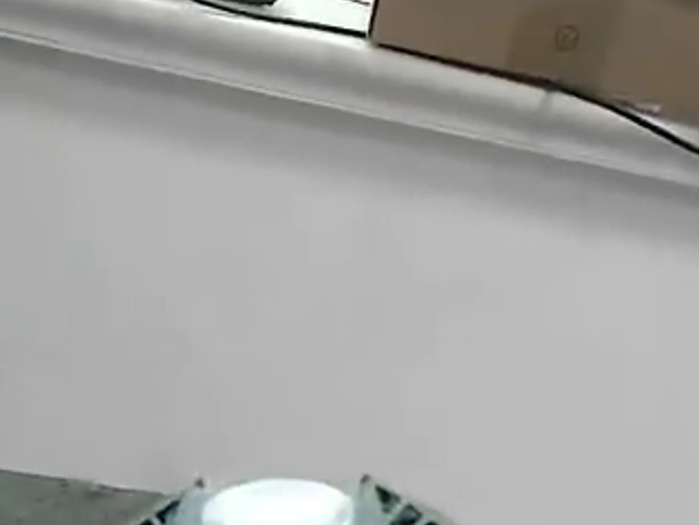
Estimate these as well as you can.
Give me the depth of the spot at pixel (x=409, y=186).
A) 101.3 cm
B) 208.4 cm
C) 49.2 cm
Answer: C
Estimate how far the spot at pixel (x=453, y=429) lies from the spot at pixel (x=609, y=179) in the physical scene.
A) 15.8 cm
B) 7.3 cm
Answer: A
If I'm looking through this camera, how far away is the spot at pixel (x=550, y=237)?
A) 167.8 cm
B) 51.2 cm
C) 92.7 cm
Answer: B
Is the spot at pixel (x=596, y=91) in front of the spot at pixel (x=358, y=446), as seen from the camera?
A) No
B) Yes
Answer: B
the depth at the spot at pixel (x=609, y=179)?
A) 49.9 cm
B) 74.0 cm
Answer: A
